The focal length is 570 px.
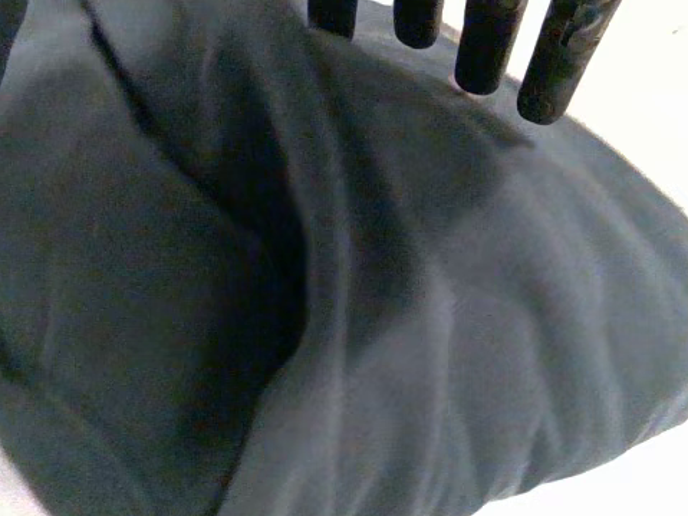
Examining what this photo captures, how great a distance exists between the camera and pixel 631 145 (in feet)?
2.06

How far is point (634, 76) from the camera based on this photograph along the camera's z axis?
613mm

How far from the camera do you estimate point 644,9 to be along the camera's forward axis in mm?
595

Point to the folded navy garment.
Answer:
(354, 324)

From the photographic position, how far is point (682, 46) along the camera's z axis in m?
0.59

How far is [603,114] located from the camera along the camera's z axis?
2.082ft

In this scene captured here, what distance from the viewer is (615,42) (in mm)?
613
